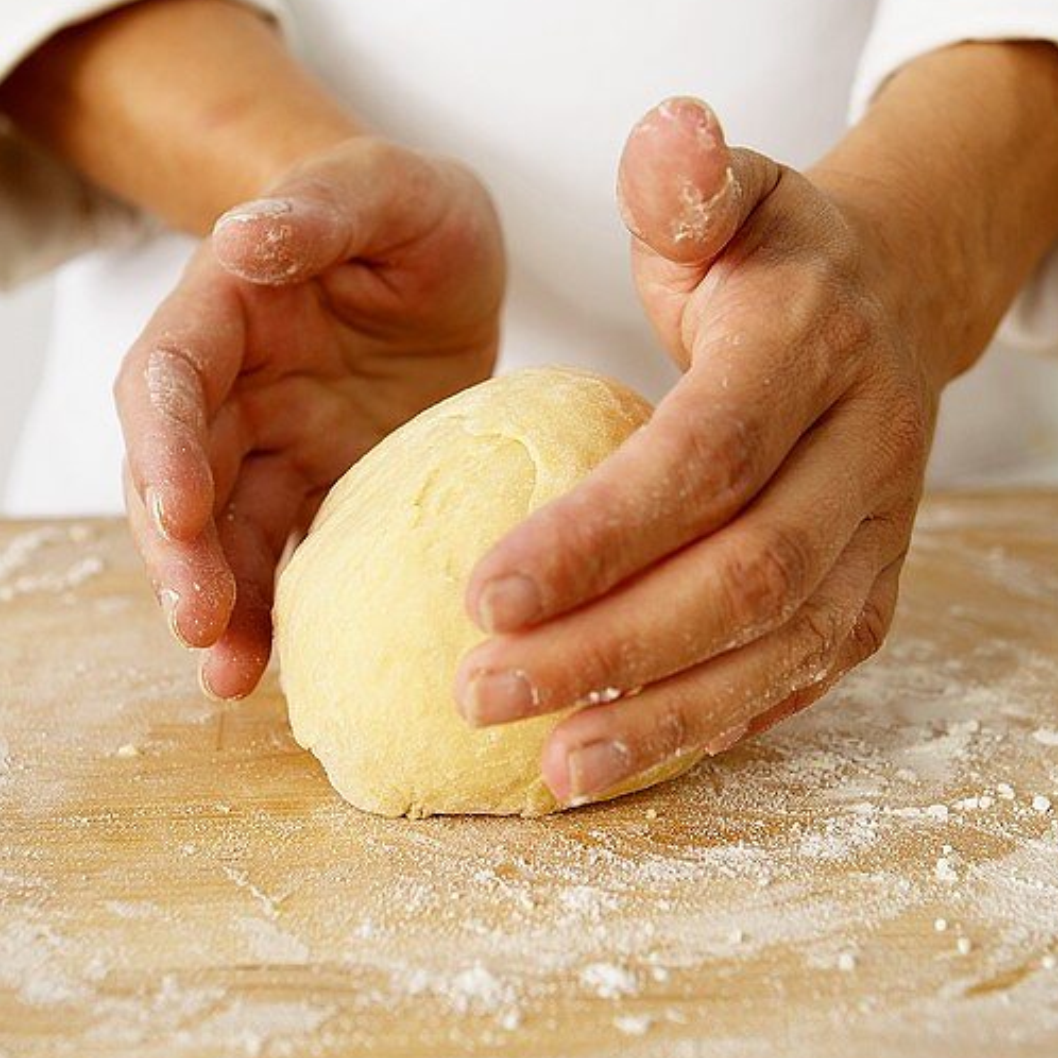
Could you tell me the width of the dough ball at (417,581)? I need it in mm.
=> Around 120 mm.
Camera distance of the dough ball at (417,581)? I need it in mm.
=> Around 695 mm.
